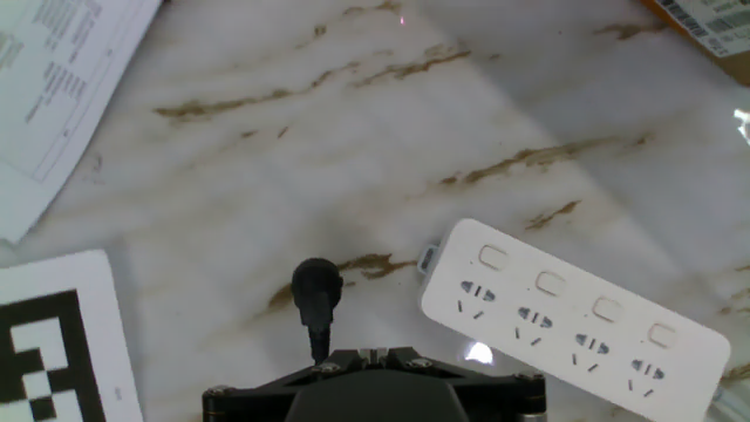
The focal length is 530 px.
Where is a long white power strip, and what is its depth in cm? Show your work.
Position in the image: (506, 293)
Opposite edges: (430, 259), (715, 390)
Size in the image = sqrt((715 - 430)^2 + (390 - 259)^2) = 314 px
Physical size: about 21.2 cm
Distance from the camera = focal length * physical size / size in the image = 530 * 21.2 / 314 = 35.8 cm
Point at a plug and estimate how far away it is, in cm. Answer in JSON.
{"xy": [316, 279], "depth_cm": 33.8}
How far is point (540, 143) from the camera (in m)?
0.387
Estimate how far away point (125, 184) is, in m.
0.376
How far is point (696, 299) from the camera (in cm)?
38.8
